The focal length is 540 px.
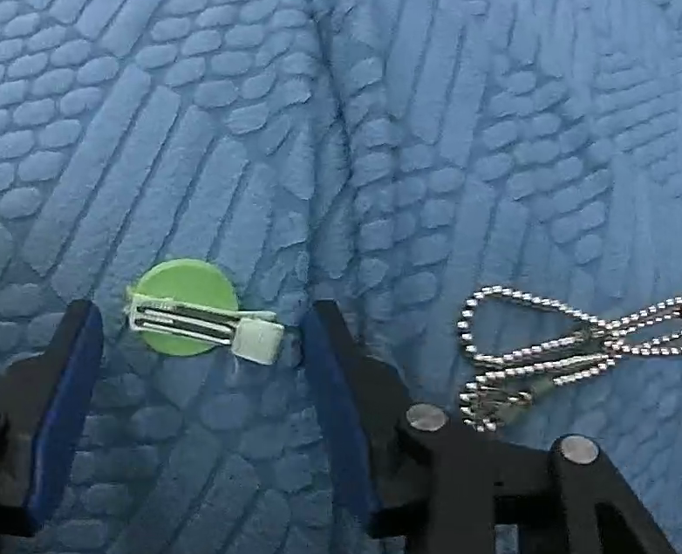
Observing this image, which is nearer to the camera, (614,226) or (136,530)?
(136,530)

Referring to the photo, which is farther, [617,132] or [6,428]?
[617,132]

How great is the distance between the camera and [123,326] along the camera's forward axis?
0.409 ft

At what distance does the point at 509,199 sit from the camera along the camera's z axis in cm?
16.3

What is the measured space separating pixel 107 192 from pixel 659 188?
0.672 feet

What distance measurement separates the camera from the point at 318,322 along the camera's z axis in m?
0.116

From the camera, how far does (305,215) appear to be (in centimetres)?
13.9

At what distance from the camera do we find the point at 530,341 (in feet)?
0.502

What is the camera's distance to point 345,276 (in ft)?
0.456

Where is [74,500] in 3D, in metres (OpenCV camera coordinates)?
(-0.060, 0.058, 0.113)

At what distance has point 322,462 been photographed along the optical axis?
0.422ft

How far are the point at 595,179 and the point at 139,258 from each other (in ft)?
0.510

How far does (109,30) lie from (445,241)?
120 millimetres

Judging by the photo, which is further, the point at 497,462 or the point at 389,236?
the point at 389,236

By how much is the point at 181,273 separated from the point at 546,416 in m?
0.112

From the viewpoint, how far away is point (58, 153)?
130 mm

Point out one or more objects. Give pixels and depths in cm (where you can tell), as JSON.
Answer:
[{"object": "blue quilted cloth", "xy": [514, 143], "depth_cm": 16.9}, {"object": "silver bead chain", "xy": [557, 352]}, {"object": "green round hair clip", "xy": [187, 319], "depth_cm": 12.1}]

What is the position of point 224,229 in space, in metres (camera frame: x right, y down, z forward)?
(-0.030, -0.012, 0.135)
